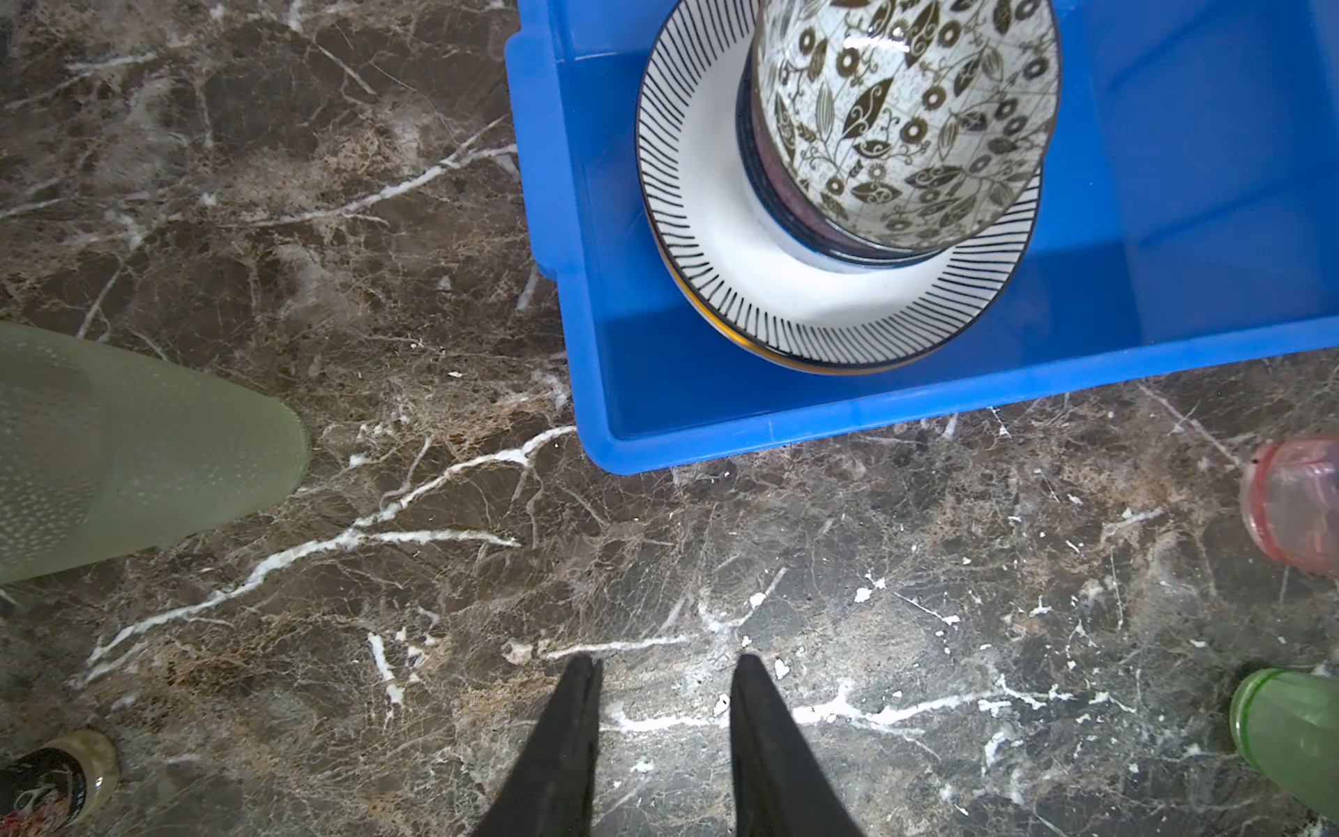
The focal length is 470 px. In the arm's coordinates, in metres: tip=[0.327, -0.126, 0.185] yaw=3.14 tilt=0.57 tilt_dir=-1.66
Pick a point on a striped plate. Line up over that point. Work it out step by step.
Striped plate: at (834, 318)
Going straight down, the gripper lands at: (641, 548)
Error right in the picture: about 0.101 m
Error up in the picture: about 0.115 m
Picture right, in the arm's axes = (cos(yaw), sin(yaw)) = (cos(3.14), sin(3.14)) = (-1.000, 0.002)
Picture up, in the arm's axes = (-sin(yaw), cos(yaw)) = (-0.002, -1.000)
Move = error right * picture right + error up * picture up = 0.101 * (-1.000, 0.002) + 0.115 * (-0.002, -1.000) = (-0.101, -0.115) m
Target = tip + move = (0.327, -0.126) + (-0.101, -0.115) = (0.226, -0.241) m
Distance to move = sqrt((-0.101)^2 + (-0.115)^2) = 0.153 m
Lined up before the move (within 0.02 m)? 0.153 >= 0.02, so no
